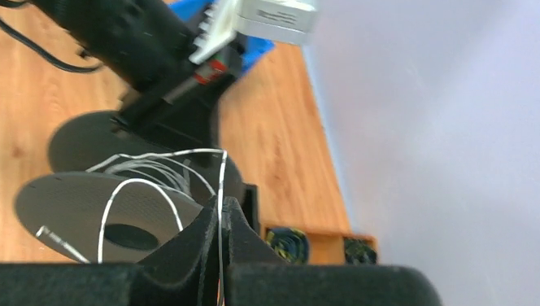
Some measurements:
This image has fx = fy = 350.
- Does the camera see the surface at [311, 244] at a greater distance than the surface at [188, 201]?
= yes
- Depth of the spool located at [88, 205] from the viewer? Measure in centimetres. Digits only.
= 26.3
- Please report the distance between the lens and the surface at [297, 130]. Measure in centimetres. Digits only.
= 76.4
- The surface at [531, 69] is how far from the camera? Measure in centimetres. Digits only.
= 49.6
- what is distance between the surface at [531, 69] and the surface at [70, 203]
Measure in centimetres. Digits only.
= 57.4
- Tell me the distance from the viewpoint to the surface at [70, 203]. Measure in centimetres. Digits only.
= 26.1
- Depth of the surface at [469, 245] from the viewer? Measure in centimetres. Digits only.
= 56.4
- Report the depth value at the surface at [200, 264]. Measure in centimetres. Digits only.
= 7.8
